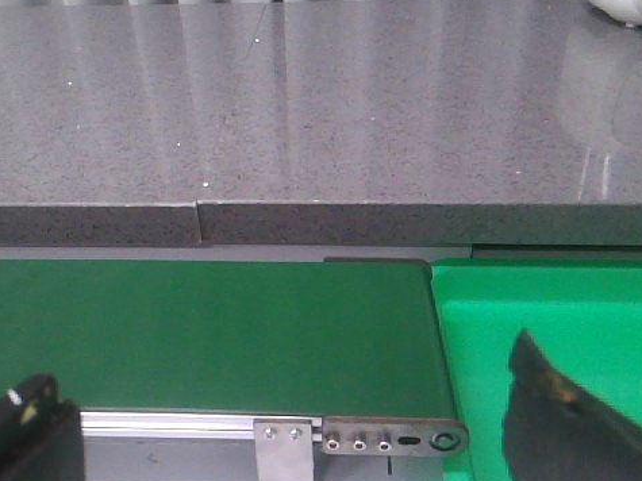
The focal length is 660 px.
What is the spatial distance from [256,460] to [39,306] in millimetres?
184

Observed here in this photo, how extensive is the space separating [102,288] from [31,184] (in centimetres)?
15.0

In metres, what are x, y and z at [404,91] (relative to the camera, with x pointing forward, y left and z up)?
(0.730, -0.090, 0.162)

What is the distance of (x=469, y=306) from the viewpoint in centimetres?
56.6

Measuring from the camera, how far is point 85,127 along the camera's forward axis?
2.158ft

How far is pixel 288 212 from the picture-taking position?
533mm

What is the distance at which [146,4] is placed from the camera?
3.558 ft

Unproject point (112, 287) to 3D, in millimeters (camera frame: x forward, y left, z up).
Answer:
(474, 151, -34)

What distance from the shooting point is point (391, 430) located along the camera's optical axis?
1.237 feet

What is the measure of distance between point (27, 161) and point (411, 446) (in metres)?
0.43

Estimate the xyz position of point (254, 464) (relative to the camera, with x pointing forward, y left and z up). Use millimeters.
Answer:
(434, 43, -146)

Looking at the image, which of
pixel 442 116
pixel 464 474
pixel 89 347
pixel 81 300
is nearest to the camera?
pixel 464 474

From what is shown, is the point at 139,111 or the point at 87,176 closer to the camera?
the point at 87,176

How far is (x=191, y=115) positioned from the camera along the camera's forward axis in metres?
0.68

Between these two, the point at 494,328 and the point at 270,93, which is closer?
the point at 494,328

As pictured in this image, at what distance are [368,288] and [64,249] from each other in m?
0.27

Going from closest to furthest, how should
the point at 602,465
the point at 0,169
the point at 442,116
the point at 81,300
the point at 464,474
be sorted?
1. the point at 602,465
2. the point at 464,474
3. the point at 81,300
4. the point at 0,169
5. the point at 442,116

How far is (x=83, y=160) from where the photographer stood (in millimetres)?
596

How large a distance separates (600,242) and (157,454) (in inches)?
14.51

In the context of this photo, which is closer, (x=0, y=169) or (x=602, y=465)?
(x=602, y=465)

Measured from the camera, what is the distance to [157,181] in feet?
1.84

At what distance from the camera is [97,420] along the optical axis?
0.38m

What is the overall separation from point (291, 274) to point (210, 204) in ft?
0.32
